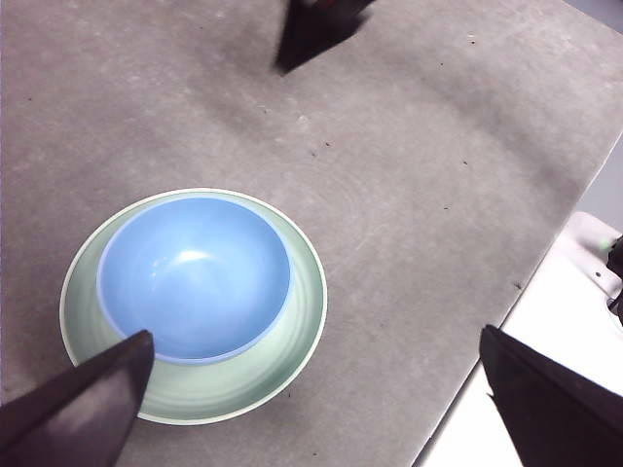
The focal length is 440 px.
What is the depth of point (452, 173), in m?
0.510
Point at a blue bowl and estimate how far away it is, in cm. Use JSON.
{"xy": [196, 271], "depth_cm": 37.3}
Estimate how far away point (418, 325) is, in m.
0.396
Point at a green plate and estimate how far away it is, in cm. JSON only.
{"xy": [185, 394], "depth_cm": 31.9}
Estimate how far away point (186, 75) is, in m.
0.515
